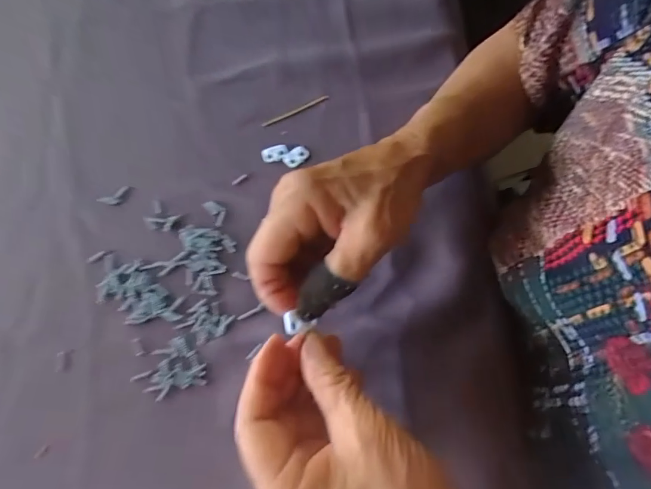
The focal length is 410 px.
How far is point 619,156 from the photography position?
20.8 centimetres

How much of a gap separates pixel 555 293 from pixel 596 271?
26mm

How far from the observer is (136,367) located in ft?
0.870

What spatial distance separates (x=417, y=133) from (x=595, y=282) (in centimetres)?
11.8

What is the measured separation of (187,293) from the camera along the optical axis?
28.2cm

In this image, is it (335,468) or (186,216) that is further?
(186,216)

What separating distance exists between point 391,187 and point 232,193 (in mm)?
147

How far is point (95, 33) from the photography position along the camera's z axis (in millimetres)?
386

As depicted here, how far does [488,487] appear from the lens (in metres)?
0.230

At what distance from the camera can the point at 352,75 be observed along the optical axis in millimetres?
352

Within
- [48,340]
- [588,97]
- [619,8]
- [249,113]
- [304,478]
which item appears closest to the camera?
[304,478]

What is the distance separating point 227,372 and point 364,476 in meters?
0.124

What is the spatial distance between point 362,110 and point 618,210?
0.211 m

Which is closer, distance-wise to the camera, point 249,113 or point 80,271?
point 80,271

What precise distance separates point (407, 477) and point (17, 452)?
237 mm

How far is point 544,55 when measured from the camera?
0.859ft

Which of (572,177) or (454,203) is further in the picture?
(454,203)

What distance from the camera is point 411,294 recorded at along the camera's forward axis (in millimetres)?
280

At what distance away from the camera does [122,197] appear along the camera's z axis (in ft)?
1.014

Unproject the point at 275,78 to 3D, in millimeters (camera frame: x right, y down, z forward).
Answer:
(-43, -143, 351)

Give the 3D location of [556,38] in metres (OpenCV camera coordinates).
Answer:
(0.144, -0.128, 0.253)

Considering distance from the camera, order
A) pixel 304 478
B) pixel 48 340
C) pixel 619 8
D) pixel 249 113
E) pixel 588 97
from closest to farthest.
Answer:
pixel 304 478 → pixel 619 8 → pixel 588 97 → pixel 48 340 → pixel 249 113

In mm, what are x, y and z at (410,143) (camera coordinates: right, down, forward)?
(47, -56, 227)
